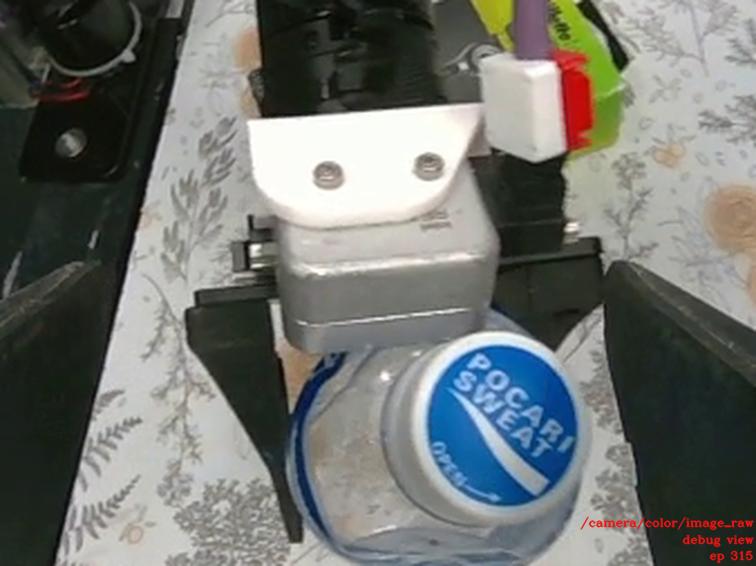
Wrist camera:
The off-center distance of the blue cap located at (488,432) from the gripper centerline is 2.1 cm to the right.
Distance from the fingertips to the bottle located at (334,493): 4.7 cm.
